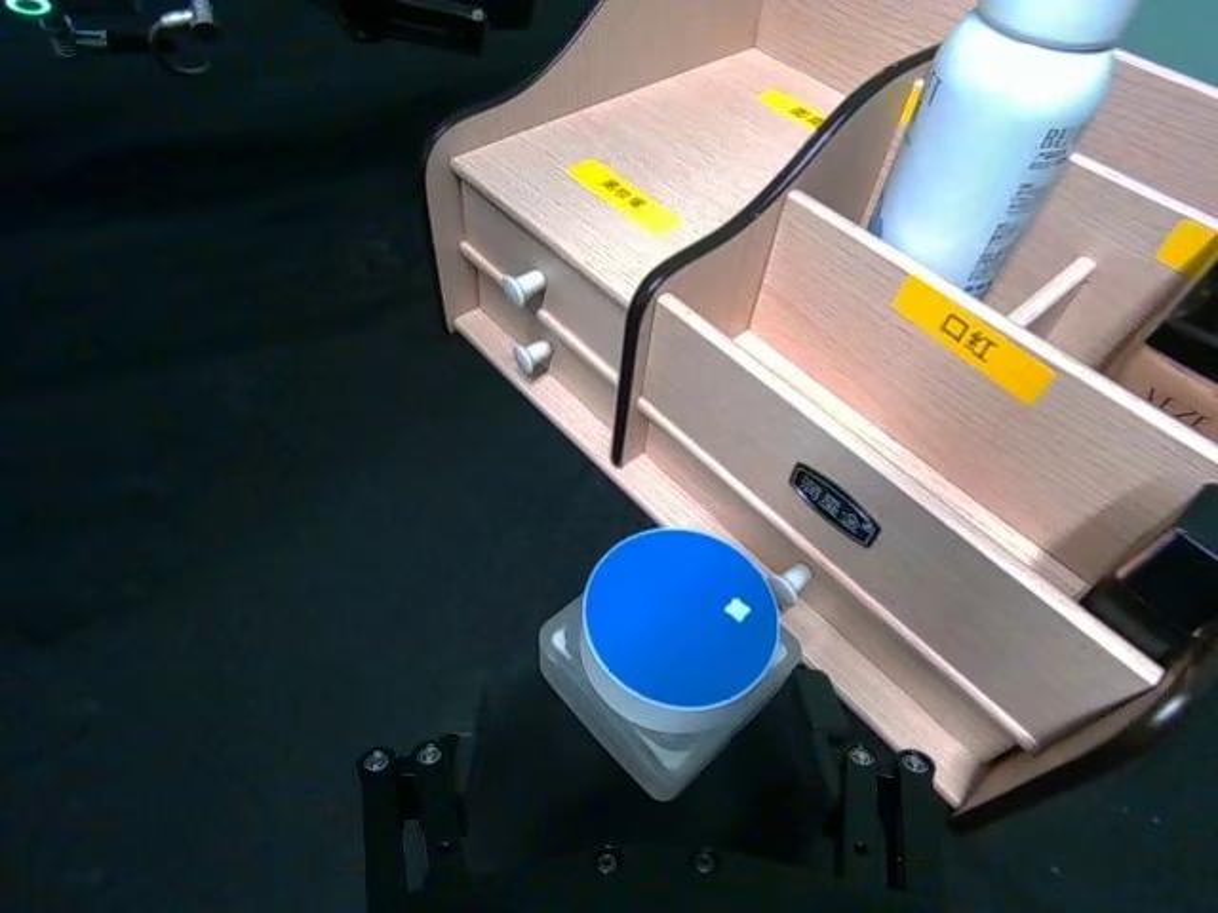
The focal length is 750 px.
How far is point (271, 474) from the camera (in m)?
0.287
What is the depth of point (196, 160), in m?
0.408
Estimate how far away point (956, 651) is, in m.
0.204
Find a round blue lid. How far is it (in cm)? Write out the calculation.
Pixel: (678, 607)
Edges: (586, 587), (774, 649)
Size in the image = √((774 − 586)² + (649 − 587)²) = 198 px
Actual size ≈ 5.2 cm
Depth = focal length × actual size / size in the image = 750 × 5.2 / 198 = 19.7 cm
